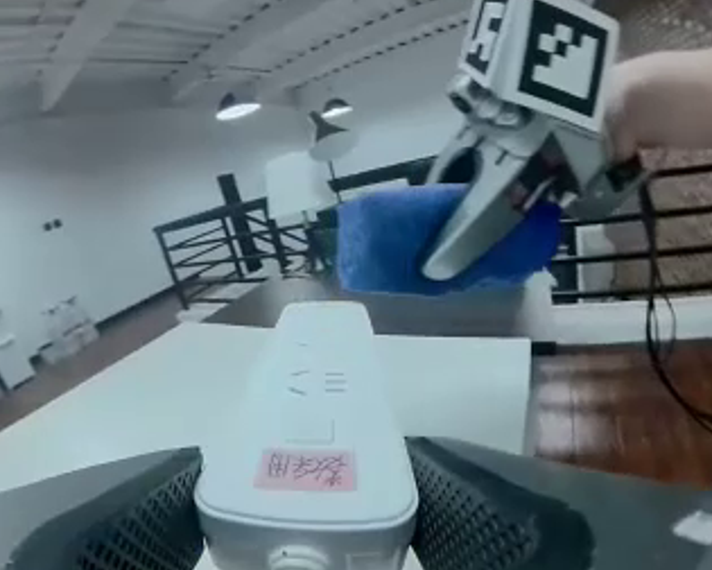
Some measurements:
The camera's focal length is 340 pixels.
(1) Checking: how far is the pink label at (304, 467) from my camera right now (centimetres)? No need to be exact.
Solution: 8 centimetres
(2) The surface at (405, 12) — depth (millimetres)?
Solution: 3807 millimetres
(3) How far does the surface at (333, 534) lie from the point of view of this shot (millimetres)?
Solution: 66 millimetres
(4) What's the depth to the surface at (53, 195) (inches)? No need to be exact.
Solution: 103 inches
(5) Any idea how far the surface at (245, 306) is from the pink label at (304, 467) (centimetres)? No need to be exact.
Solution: 85 centimetres
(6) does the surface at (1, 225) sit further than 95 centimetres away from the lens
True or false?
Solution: true
